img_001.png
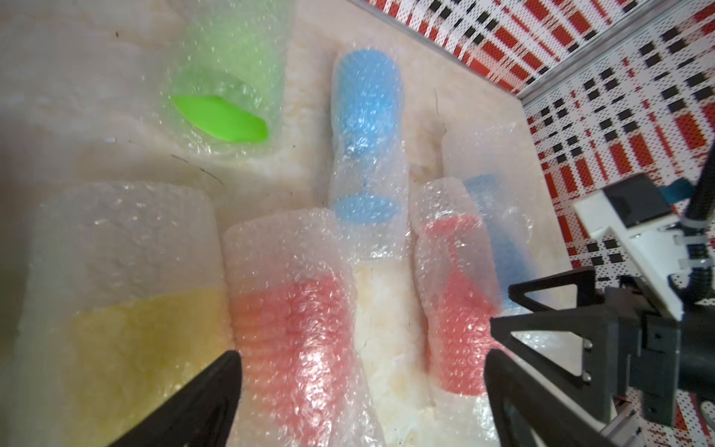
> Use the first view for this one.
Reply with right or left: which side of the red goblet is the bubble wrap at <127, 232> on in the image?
left
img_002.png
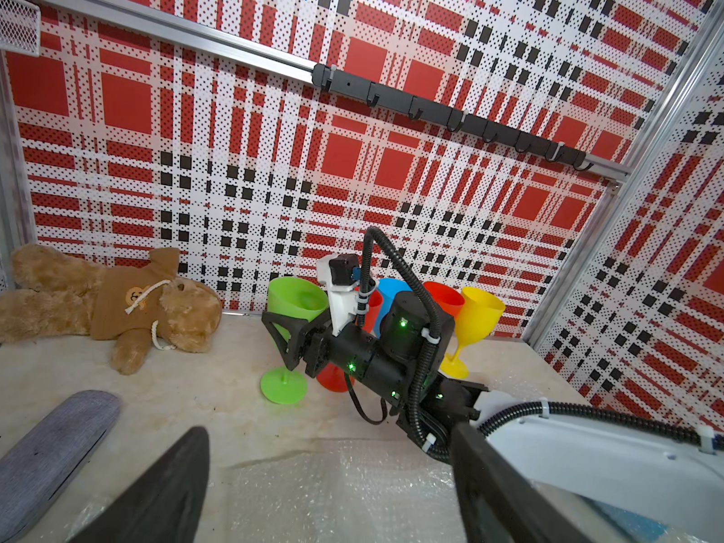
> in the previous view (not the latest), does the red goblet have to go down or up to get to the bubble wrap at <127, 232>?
up
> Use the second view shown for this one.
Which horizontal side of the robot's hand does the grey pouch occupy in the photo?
left
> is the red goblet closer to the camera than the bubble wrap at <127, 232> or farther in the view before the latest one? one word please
farther
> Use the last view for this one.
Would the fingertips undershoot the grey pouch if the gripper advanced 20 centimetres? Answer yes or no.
no
